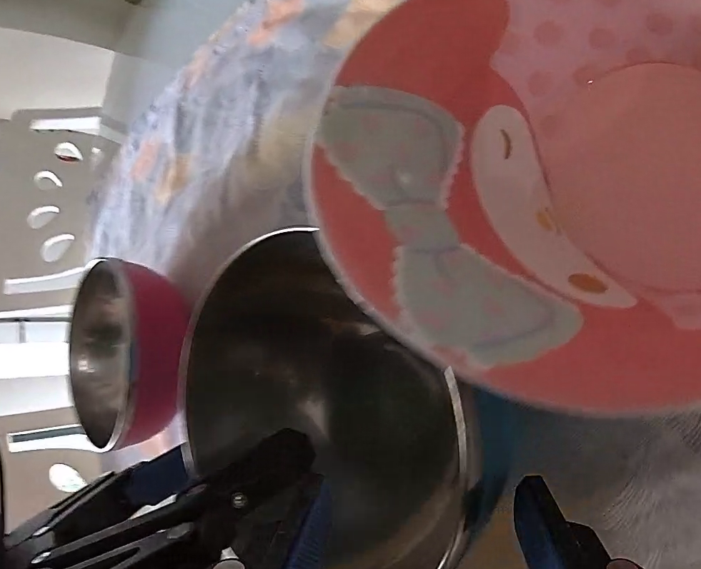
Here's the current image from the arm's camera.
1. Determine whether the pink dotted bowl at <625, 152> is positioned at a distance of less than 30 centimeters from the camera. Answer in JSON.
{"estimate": true}
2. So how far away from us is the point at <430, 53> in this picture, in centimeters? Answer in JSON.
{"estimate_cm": 11.1}
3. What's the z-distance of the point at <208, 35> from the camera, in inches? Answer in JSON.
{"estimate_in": 13.5}
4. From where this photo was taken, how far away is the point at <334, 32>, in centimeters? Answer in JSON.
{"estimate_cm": 22.5}
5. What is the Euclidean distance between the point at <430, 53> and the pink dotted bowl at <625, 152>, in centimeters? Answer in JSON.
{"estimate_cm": 7.0}
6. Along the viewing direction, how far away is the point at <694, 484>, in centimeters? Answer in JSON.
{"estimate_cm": 9.2}
